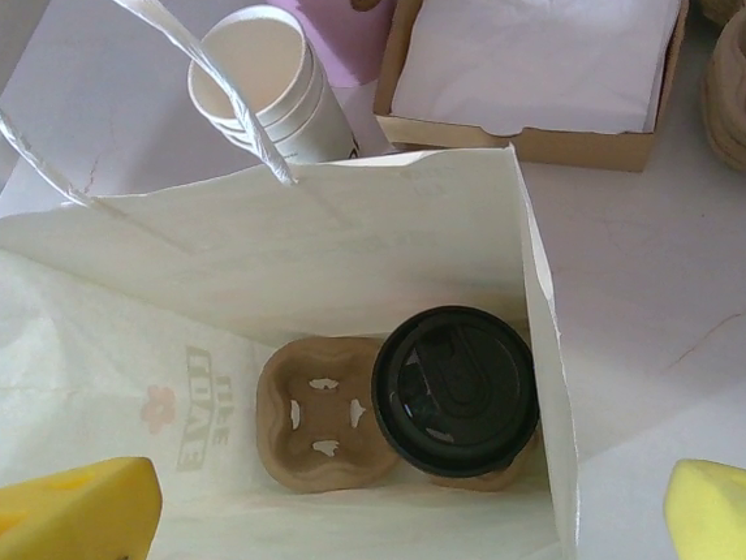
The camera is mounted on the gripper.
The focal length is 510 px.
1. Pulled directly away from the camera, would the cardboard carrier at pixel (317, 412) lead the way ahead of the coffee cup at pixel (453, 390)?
yes
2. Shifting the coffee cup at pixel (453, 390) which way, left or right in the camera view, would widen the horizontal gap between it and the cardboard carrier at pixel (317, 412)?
right
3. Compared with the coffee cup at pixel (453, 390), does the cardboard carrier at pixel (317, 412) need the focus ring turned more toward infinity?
yes
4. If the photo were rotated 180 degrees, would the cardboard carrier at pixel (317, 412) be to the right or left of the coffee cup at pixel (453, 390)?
right
